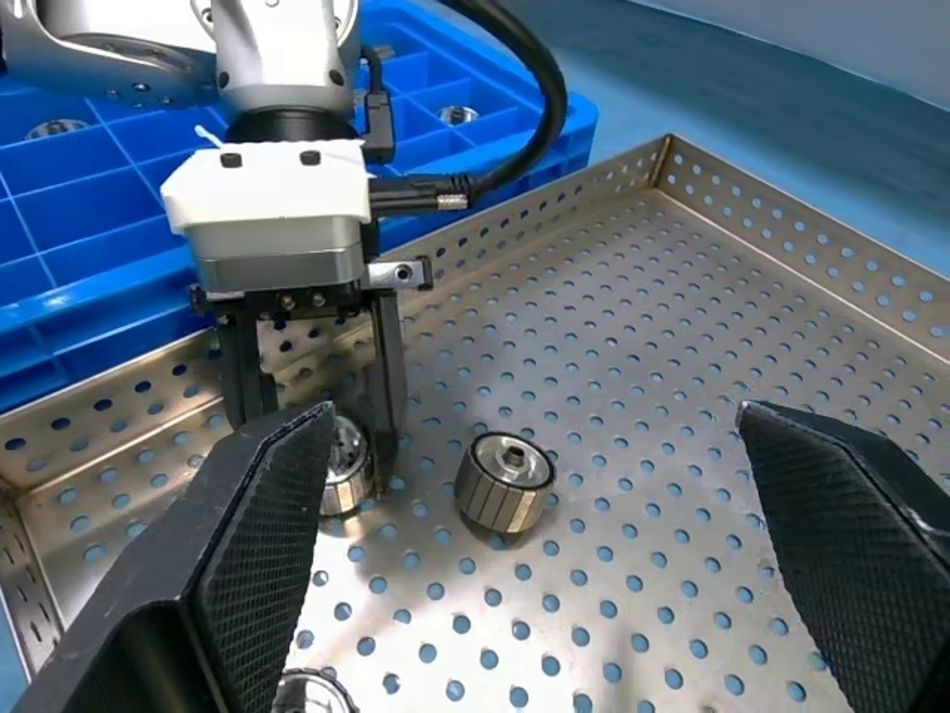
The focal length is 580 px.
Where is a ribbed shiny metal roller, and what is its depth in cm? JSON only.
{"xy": [506, 474], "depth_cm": 21.7}
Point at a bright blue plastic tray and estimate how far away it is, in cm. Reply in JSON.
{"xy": [94, 311], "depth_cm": 22.0}
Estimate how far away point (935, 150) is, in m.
0.464
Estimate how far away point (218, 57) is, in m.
0.190
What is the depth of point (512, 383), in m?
0.279
